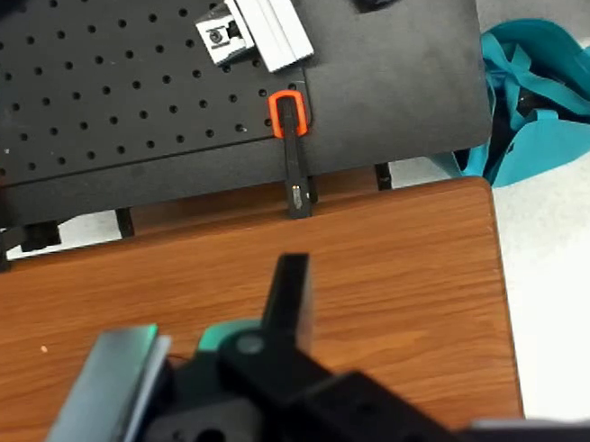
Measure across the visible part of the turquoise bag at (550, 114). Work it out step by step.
Real size ≈ 22.8 cm
Edge pixels: (537, 174), (569, 34)
Size in the image = √((569 − 537)² + (174 − 34)²) = 144 px
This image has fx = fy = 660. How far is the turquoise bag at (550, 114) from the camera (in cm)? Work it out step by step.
Distance = focal length × real size / size in the image = 660 × 22.8 / 144 = 104.5 cm
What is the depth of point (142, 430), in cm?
9.6
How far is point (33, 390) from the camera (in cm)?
57.7
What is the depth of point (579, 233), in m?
1.356
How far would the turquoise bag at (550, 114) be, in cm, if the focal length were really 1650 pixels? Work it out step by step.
Distance = focal length × real size / size in the image = 1650 × 22.8 / 144 = 261.2 cm
